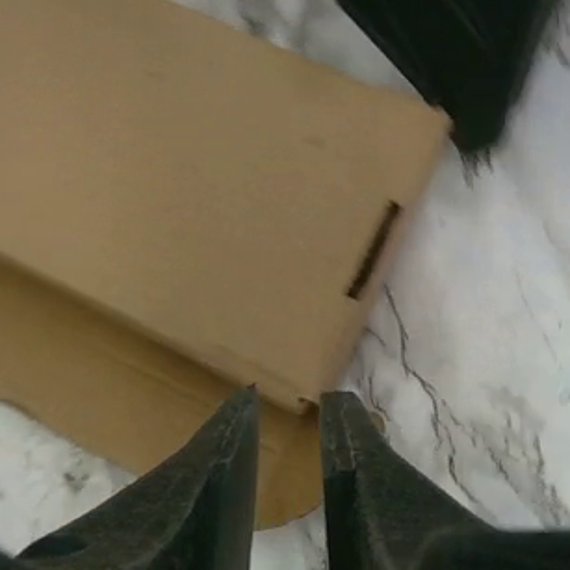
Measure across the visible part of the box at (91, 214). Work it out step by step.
True size ≈ 14.1 cm
Edge pixels: (15, 403), (177, 6)
Size in the image = √((177 − 15)² + (403 − 6)²) = 429 px
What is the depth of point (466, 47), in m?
0.196
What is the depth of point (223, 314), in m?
0.201
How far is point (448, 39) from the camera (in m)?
0.195
